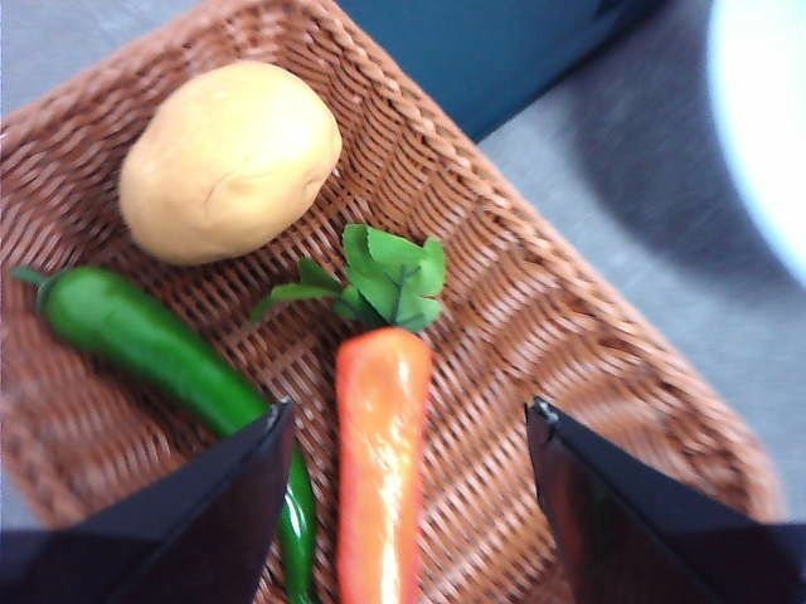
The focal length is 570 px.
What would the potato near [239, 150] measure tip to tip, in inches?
~3.5 inches

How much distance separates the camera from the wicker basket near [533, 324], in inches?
~9.2 inches

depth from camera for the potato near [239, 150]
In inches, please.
~8.2 inches

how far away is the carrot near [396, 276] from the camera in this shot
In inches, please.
~9.0 inches

